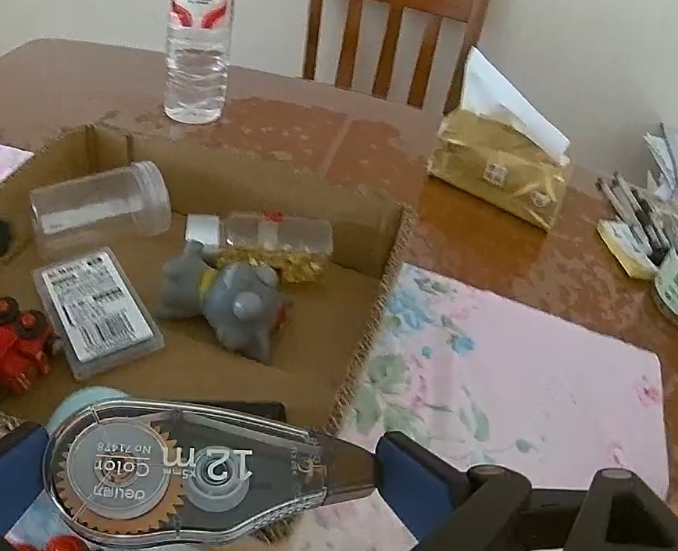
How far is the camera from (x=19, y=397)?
0.27 metres

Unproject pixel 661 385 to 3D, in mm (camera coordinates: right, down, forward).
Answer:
(260, 81, 403)

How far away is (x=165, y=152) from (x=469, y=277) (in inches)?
9.77

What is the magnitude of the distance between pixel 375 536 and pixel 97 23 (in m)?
1.47

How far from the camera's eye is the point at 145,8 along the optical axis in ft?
4.23

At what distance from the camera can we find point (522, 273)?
47.1cm

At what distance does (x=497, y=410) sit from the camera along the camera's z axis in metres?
0.35

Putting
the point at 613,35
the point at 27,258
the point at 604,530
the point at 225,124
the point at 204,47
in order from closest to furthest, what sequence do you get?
the point at 604,530 → the point at 27,258 → the point at 204,47 → the point at 225,124 → the point at 613,35

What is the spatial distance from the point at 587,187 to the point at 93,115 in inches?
21.55

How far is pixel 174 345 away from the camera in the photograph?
0.32 metres

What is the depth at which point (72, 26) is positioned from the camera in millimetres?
1346

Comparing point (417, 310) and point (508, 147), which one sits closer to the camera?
point (417, 310)

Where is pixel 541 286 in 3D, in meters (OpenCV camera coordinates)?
(0.169, 0.008, 0.462)

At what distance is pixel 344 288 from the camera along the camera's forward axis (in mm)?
396

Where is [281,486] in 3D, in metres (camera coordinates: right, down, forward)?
(-0.012, 0.048, 0.125)

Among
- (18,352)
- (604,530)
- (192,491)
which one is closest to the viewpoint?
(604,530)

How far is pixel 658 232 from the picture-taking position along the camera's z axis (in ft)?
1.78

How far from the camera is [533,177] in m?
0.50

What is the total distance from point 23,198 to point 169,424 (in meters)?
0.29

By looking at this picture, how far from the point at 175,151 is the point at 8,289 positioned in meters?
0.15

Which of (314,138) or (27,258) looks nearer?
(27,258)

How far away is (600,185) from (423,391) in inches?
16.15

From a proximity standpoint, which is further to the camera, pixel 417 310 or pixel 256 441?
pixel 417 310
